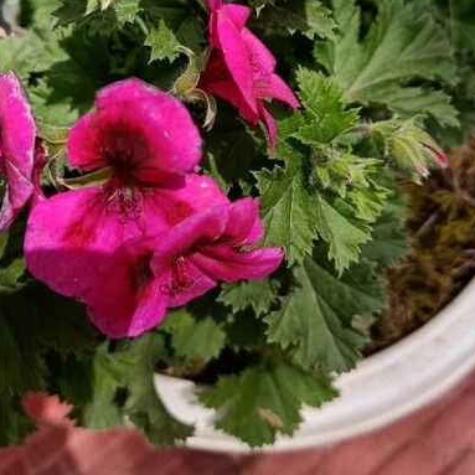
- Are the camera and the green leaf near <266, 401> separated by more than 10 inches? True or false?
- true
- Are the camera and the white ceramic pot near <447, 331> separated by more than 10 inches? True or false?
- true
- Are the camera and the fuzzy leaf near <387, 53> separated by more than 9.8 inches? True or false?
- true
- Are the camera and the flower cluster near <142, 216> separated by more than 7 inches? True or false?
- true
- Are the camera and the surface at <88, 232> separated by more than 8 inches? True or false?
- true
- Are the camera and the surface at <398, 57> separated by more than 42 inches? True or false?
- false
